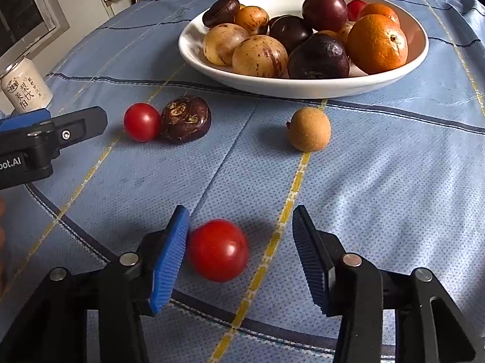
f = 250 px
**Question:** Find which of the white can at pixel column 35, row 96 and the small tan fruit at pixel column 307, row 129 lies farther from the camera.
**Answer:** It's the white can.

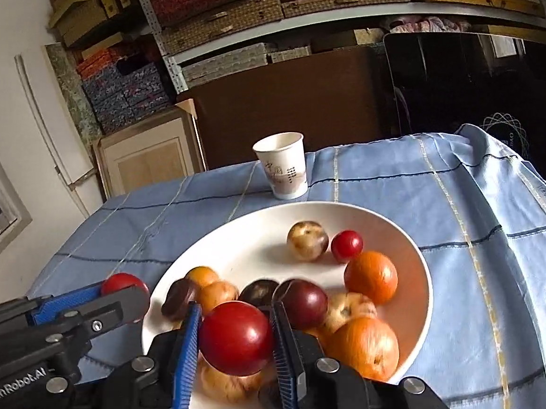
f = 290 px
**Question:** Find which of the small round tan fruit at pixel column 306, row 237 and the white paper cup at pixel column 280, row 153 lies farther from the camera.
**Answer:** It's the white paper cup.

